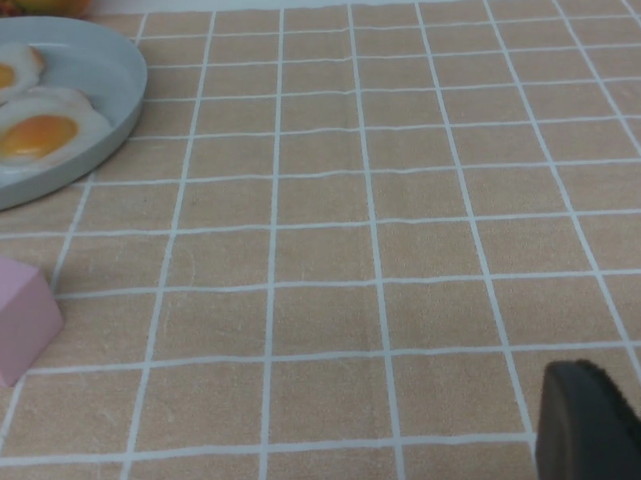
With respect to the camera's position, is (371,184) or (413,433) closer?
(413,433)

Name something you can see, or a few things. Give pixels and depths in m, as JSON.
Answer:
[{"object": "eggs", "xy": [36, 135], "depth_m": 0.387}]

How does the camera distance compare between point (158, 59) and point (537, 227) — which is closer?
point (537, 227)

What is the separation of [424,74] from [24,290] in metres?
0.27

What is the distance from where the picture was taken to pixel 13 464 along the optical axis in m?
0.25

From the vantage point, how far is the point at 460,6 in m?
0.50

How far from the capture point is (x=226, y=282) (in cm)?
31.4

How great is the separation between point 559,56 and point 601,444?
400 millimetres

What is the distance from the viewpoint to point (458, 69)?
43.7 cm

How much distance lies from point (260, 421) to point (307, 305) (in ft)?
0.19

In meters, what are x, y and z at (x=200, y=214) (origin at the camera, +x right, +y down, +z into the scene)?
(-0.058, -0.012, 0.348)

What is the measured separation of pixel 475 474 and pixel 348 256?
0.11 m

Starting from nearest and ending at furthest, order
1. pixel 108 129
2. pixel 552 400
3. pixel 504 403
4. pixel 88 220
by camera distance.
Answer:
pixel 552 400
pixel 504 403
pixel 88 220
pixel 108 129

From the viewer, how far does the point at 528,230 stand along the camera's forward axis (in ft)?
1.08

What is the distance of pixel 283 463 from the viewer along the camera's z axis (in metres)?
0.25

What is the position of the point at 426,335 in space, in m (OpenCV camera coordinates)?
(0.042, 0.038, 0.286)

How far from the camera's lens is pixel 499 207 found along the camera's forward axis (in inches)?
13.44

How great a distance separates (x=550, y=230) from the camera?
32.8 cm
